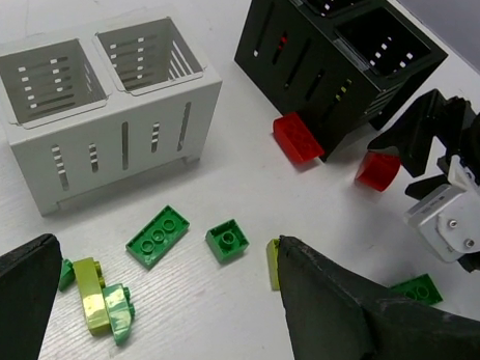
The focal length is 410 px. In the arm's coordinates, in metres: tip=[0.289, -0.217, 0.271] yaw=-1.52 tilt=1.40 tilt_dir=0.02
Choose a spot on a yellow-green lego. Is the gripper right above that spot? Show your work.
Yellow-green lego: pixel (89, 278)
Going straight down, the gripper lands at: (137, 353)
Offset right in the picture ≈ -0.048 m
Offset up in the picture ≈ 0.059 m
Picture right, in the arm's axes = (cos(yaw), sin(yaw)) = (cos(-1.52), sin(-1.52)) = (0.051, -0.999)
Picture up, in the arm's axes = (-sin(yaw), cos(yaw)) = (0.999, 0.051)
Move = offset right × picture right + offset up × picture up = -0.048 × (0.051, -0.999) + 0.059 × (0.999, 0.051) = (0.056, 0.051) m
New position = tip + move = (0.289, -0.217) + (0.056, 0.051) = (0.345, -0.166) m
Length of the move = √(0.056² + 0.051²) = 0.076 m
Lined up (within 0.02 m)? 0.076 ≥ 0.02, so no
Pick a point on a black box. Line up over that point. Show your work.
Black box: pixel (327, 49)
Going straight down, the gripper lands at: (137, 353)
Offset right in the picture ≈ 0.171 m
Offset up in the picture ≈ 0.274 m
Picture right, in the arm's axes = (cos(yaw), sin(yaw)) = (cos(-1.52), sin(-1.52)) = (0.051, -0.999)
Picture up, in the arm's axes = (-sin(yaw), cos(yaw)) = (0.999, 0.051)
Move = offset right × picture right + offset up × picture up = 0.171 × (0.051, -0.999) + 0.274 × (0.999, 0.051) = (0.282, -0.157) m
New position = tip + move = (0.289, -0.217) + (0.282, -0.157) = (0.571, -0.374) m
Length of the move = √(0.282² + (-0.157)²) = 0.323 m
Lined up already (within 0.02 m)? 0.323 ≥ 0.02, so no
